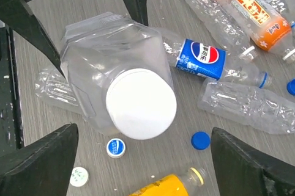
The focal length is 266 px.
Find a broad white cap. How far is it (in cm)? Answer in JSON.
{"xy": [141, 103], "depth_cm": 15.4}
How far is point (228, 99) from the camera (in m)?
0.428
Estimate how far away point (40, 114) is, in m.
0.442
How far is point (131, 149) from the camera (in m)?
0.436
